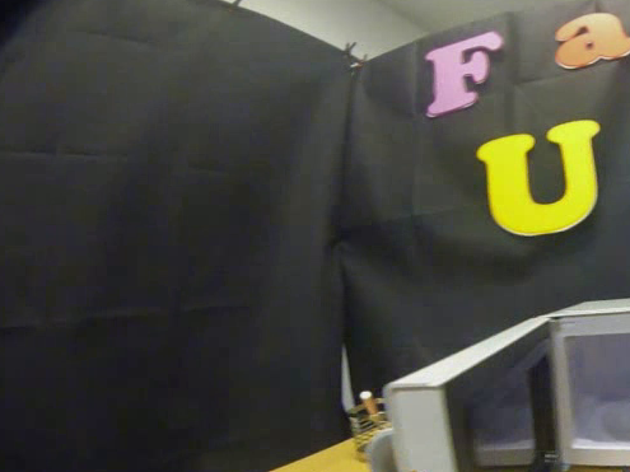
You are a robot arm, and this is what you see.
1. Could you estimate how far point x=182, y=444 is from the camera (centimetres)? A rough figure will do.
87 cm, roughly.
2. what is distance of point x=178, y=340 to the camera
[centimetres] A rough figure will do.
Looks like 96 cm.
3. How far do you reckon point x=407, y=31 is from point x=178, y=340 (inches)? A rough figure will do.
105 in
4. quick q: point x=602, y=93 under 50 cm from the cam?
No.
